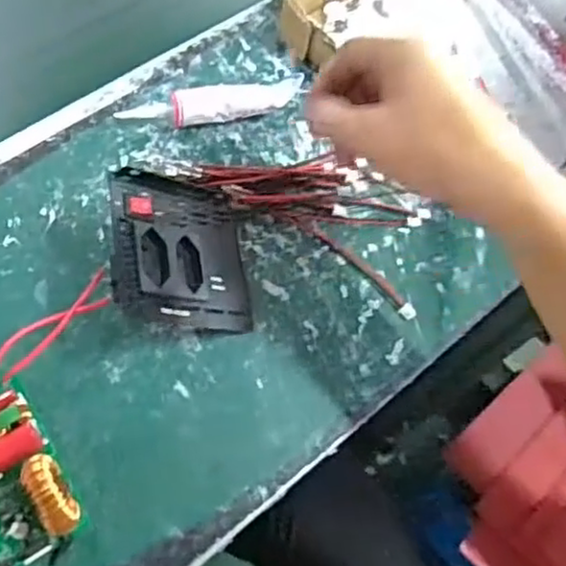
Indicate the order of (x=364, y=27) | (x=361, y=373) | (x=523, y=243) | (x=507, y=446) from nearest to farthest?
(x=523, y=243)
(x=361, y=373)
(x=364, y=27)
(x=507, y=446)

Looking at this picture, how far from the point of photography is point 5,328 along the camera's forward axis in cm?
40.4

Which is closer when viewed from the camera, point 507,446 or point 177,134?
point 177,134

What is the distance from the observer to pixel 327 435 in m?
0.42

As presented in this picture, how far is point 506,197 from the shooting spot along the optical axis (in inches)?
12.77

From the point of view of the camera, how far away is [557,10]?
22.47 inches

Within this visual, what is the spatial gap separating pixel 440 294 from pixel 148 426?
0.20m

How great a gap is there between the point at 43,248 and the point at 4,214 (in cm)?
3.7

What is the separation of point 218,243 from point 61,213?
0.10 meters

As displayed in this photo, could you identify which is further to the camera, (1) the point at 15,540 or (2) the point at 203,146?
(2) the point at 203,146

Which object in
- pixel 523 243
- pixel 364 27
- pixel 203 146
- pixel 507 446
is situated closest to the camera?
pixel 523 243

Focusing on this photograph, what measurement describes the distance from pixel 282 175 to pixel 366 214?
0.203 ft

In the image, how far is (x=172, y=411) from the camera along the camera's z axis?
405mm

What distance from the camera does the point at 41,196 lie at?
1.452 feet

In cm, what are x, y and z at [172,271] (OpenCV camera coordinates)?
(-6.4, -0.7, 39.6)

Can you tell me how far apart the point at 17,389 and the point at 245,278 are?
0.496 feet

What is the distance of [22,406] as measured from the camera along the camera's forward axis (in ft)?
1.22

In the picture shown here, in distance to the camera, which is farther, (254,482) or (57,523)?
(254,482)

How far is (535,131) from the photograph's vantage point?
53.1 cm

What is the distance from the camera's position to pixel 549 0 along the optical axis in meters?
0.58

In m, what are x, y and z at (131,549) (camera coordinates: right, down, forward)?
(-0.080, 0.135, 0.371)

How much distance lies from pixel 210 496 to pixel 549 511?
595mm

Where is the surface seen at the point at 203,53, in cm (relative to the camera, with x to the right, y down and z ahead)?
(-6.1, -17.7, 51.6)
